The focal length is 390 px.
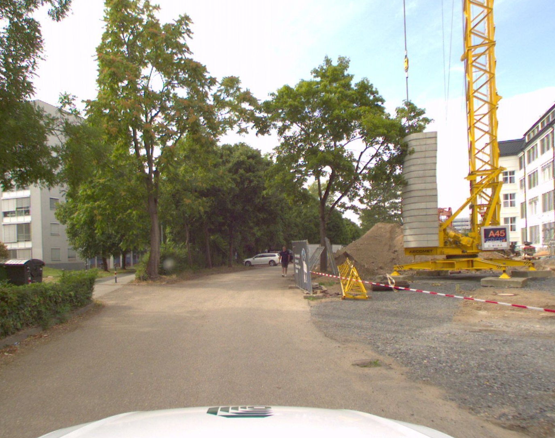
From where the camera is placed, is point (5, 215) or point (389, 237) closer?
point (389, 237)

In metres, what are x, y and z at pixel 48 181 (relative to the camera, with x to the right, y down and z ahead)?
(-5.82, -0.95, 9.52)

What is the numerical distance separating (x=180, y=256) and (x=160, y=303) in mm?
14071

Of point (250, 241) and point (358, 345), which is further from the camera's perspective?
point (250, 241)

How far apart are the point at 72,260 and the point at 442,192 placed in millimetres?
44698

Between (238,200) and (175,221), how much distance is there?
40.0ft

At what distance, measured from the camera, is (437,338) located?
7366 millimetres

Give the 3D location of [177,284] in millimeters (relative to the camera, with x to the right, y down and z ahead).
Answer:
(-5029, 3224, 18850)

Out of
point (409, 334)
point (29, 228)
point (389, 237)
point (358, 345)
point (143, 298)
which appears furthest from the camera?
point (29, 228)

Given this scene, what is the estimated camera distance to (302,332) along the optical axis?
7.64 metres

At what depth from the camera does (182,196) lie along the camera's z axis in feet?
70.7

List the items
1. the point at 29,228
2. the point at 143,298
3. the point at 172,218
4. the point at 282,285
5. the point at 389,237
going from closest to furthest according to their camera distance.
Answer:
the point at 143,298, the point at 282,285, the point at 172,218, the point at 389,237, the point at 29,228

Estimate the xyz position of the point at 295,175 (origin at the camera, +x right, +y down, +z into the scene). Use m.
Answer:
(0.84, -2.18, 21.16)

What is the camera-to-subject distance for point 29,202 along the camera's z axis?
44.3 meters

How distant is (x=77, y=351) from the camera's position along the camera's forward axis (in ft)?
18.8

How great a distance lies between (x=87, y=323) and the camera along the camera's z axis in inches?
321

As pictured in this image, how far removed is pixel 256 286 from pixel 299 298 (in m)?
4.71

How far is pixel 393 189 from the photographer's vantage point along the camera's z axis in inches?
3097

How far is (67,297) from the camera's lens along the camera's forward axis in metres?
9.04

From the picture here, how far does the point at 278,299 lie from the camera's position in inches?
508

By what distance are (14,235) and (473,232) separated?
4796 centimetres

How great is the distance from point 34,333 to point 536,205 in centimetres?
7313

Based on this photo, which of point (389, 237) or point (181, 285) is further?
point (389, 237)
